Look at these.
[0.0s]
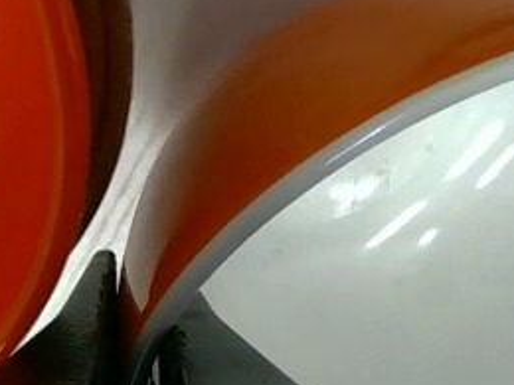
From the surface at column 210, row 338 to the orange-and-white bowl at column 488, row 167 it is 3.3 in.
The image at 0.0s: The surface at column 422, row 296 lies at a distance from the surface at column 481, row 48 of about 3.6 in.
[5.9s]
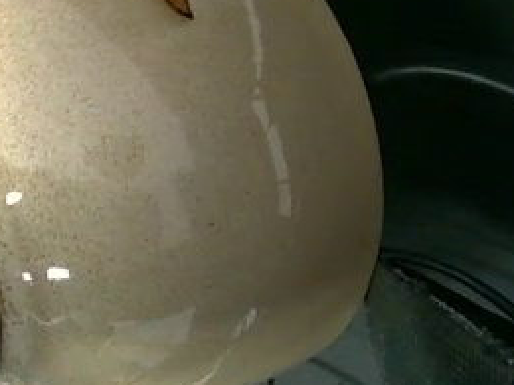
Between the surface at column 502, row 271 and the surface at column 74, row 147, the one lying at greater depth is the surface at column 502, row 271.
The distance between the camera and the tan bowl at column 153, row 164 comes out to 4.3 in.
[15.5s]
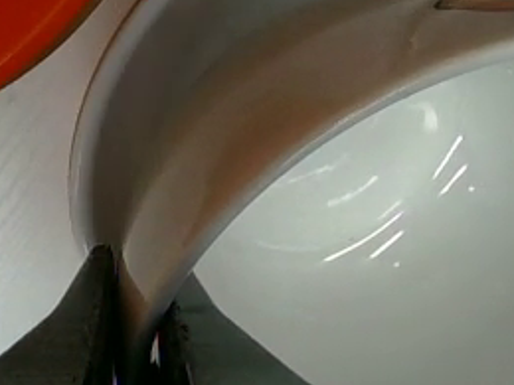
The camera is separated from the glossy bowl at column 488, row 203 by 7.1 in.
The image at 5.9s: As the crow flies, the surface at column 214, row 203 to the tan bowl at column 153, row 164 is 0.4 in.
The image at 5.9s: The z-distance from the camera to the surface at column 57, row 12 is 4.3 in.
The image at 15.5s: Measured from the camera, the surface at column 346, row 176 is 7.2 in away.
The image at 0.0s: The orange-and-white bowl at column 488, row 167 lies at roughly 6.5 in from the camera.
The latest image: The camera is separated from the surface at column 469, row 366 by 7.1 in.
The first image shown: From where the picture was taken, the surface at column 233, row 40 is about 6.2 in away.
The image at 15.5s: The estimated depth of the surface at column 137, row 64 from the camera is 6.9 in.
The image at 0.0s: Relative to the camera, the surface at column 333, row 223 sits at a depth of 6.8 in.
